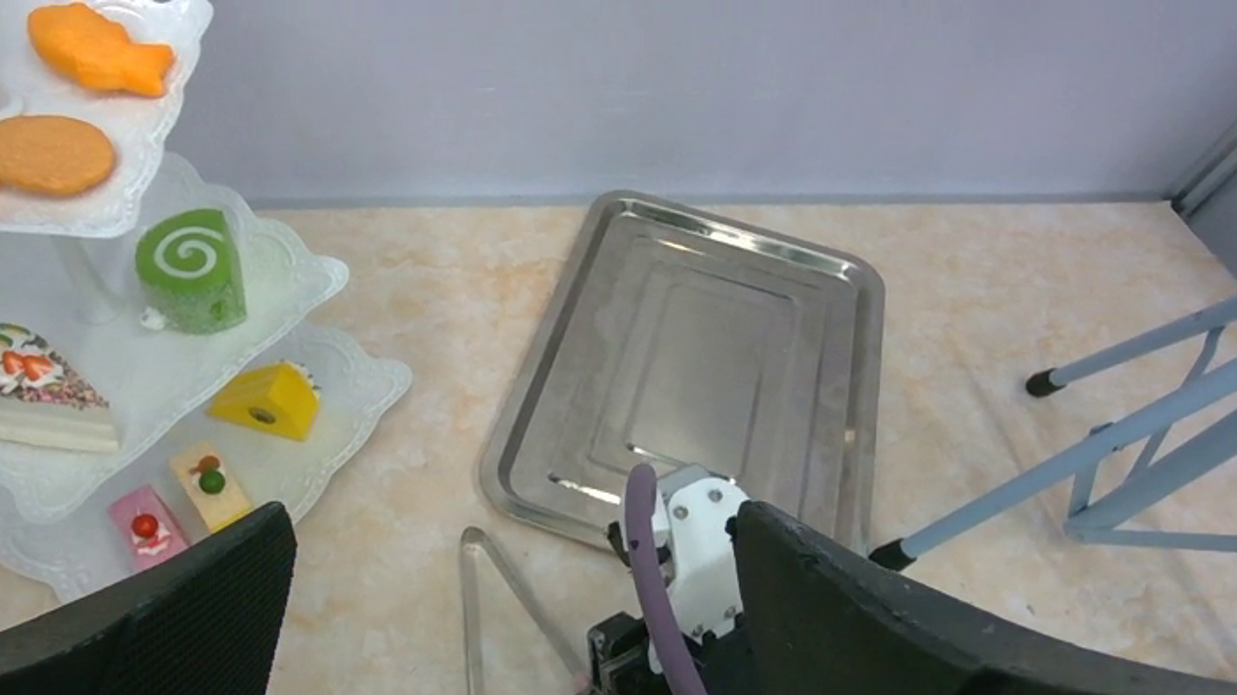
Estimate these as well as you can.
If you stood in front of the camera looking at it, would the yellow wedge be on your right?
yes
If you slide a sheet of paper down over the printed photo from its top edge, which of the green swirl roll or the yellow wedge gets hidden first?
the green swirl roll
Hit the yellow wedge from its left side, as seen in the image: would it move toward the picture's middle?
yes
